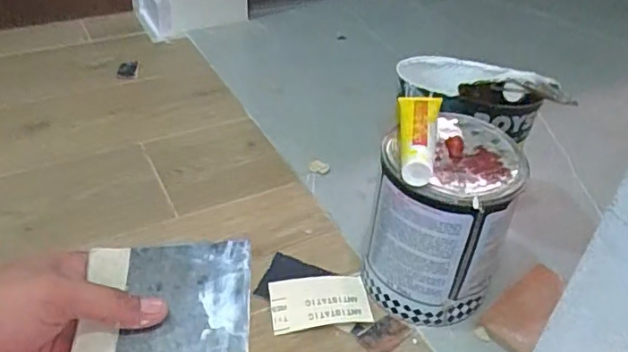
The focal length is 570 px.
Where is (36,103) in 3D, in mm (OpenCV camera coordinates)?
(-528, -139, 1090)

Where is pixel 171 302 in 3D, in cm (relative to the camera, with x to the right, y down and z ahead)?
(-8.8, 7.8, 35.3)

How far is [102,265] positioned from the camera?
1.163 ft

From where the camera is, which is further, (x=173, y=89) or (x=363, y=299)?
(x=173, y=89)

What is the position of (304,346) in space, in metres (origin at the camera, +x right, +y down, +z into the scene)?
(-0.011, 0.202, 0.679)

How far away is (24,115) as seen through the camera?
106.8 cm

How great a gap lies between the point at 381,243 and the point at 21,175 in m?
0.594

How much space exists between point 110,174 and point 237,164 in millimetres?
201

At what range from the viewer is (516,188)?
2.006 ft

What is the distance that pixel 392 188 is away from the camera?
0.623 metres

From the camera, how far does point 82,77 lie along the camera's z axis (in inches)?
46.33

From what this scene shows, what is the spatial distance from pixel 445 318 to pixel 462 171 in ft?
0.639

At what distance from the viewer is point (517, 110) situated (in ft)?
2.407

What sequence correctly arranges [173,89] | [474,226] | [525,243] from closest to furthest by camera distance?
[474,226]
[525,243]
[173,89]

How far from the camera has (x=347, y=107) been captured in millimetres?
1459

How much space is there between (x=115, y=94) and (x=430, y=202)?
2.496 ft

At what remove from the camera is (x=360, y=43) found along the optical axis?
1.336 meters

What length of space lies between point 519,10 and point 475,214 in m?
1.091

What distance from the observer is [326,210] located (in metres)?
0.878

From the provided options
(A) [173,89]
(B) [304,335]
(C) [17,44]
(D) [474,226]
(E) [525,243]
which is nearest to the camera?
(D) [474,226]

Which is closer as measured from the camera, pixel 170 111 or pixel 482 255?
pixel 482 255

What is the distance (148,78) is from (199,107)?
0.170 metres

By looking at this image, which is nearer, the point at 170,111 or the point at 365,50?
the point at 170,111
